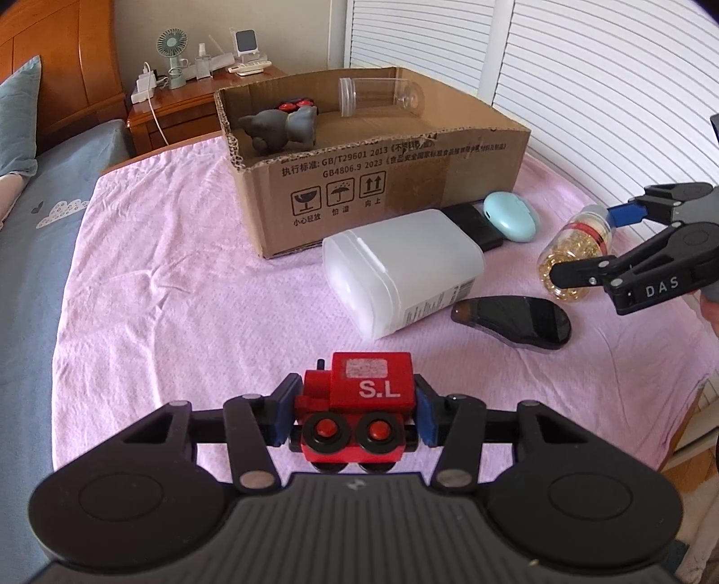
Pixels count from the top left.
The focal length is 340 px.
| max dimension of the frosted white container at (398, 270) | 88 millimeters |
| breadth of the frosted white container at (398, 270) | 61 millimeters |
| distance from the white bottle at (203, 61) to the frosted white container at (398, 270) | 1059 millimeters |
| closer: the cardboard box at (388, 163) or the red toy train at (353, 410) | The red toy train |
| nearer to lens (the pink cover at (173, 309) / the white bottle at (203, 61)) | The pink cover |
